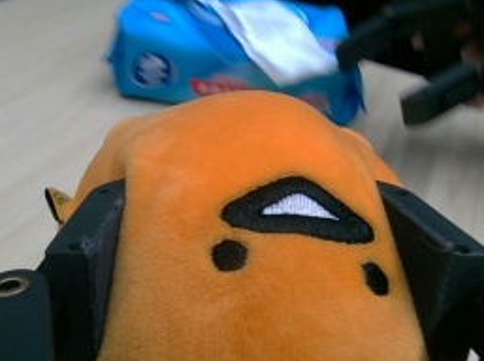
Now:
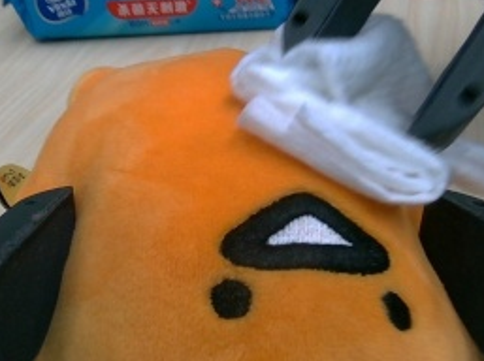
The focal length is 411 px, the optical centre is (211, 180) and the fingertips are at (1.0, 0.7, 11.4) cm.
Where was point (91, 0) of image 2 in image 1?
[179, 76]
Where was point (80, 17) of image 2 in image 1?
[165, 86]
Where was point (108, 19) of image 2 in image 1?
[188, 92]
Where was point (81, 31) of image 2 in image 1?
[164, 96]
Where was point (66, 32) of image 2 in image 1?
[151, 95]
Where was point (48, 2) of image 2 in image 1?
[140, 68]
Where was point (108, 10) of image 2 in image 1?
[190, 85]
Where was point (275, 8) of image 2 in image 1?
[332, 113]
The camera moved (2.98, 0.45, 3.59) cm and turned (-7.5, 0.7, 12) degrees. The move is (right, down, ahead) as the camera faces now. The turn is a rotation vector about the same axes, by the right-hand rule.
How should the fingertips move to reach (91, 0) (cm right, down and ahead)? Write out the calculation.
Match in image 1: (179, 76)
Lens distortion: small
Without the rotation = (179, 76) rotated by (7.5, -0.7, -12) degrees = (145, 27)
Parallax in x = 145 - 91 = 54 px
Pixels from centre = 145 - 211 = -66 px
Depth = (focal length × move right - pixels from centre × move ahead) / parallax = (411 × 2.98 - (-66) × 3.59) / 54 = (1224.78 - (-236.94)) / 54 = 1461.72 / 54 = 27.1 cm
Right of the camera = (x - centre x) × depth / focal length = (91 - 211) × 27.1 / 411 = -7.9 cm
Down from the camera = (y - centre y) × depth / focal length = (0 - 180) × 27.1 / 411 = -11.9 cm
Offset = (right, down, depth) - fingertips = (-7.9, -11.9, 27.1) - (1.0, 0.7, 11.4) = (-8.9, -12.6, 15.7) cm
Would the fingertips close on that exact spot? no
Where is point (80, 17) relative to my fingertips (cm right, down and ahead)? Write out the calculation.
Match in image 1: (165, 86)
Lens distortion: small
Without the rotation = (165, 86) rotated by (7.5, -0.7, -12) degrees = (133, 40)
Parallax in x = 133 - 80 = 53 px
Pixels from centre = 133 - 211 = -78 px
Depth = (focal length × move right - pixels from centre × move ahead) / parallax = (411 × 2.98 - (-78) × 3.59) / 53 = (1224.78 - (-280.02)) / 53 = 1504.8 / 53 = 28.4 cm
Right of the camera = (x - centre x) × depth / focal length = (80 - 211) × 28.4 / 411 = -9.1 cm
Down from the camera = (y - centre y) × depth / focal length = (17 - 180) × 28.4 / 411 = -11.3 cm
Offset = (right, down, depth) - fingertips = (-9.1, -11.3, 28.4) - (1.0, 0.7, 11.4) = (-10.1, -12.0, 17.0) cm
Would the fingertips close on that exact spot? no
